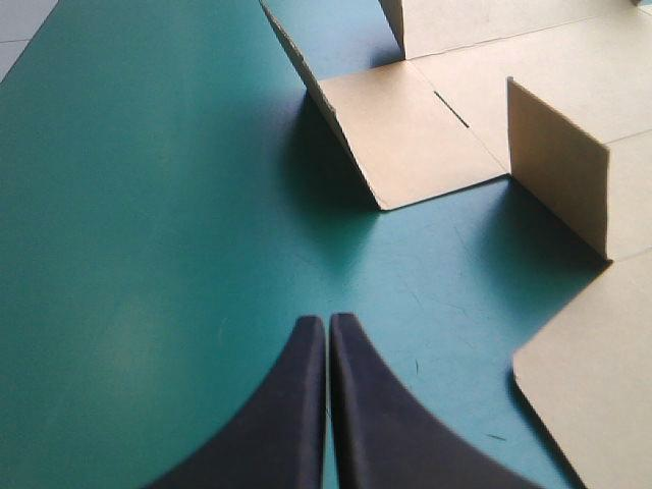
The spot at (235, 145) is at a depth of forty-three centimetres.
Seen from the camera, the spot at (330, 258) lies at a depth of thirty-four centimetres.
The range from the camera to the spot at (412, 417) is seven centimetres.
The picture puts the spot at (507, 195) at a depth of thirty-seven centimetres.
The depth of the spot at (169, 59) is fifty-four centimetres.
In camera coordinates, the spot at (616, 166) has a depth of thirty-eight centimetres.
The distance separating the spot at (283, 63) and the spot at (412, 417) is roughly forty-eight centimetres.
